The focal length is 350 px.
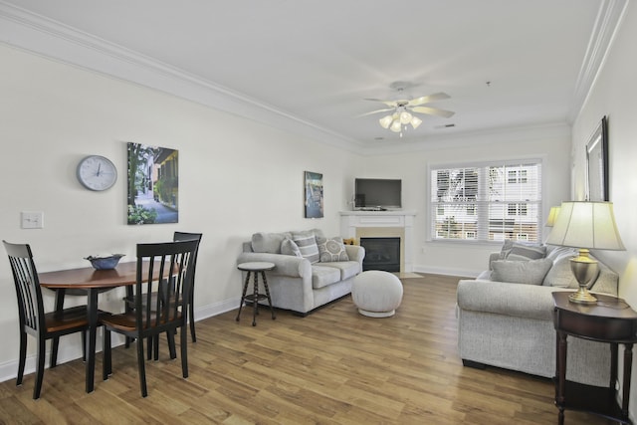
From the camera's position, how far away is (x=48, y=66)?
2.82 m

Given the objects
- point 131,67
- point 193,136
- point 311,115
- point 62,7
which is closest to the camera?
point 62,7

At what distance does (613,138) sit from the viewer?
263cm

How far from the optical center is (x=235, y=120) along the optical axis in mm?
4523

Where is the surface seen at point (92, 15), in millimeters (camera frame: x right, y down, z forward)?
(-1693, -1473, 2652)

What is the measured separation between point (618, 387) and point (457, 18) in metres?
2.76

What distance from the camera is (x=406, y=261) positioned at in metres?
6.97

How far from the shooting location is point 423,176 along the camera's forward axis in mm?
7062

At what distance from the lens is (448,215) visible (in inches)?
271

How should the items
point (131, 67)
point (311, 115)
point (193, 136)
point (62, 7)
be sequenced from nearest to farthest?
point (62, 7) < point (131, 67) < point (193, 136) < point (311, 115)

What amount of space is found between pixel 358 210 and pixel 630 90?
5110 mm

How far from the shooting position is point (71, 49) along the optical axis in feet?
9.59

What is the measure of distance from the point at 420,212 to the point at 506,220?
1.52 m

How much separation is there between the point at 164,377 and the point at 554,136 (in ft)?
21.2

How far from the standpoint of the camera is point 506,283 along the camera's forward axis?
2.77 metres

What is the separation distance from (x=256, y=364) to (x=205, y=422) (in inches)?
31.1

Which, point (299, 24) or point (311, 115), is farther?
point (311, 115)

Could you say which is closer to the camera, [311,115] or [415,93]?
[415,93]

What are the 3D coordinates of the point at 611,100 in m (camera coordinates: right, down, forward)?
(2.26, -0.87, 2.74)

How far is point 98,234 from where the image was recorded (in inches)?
123

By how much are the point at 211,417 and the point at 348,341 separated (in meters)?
1.55

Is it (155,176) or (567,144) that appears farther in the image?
(567,144)

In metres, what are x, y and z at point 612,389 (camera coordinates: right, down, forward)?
(1.82, 1.10, 2.20)
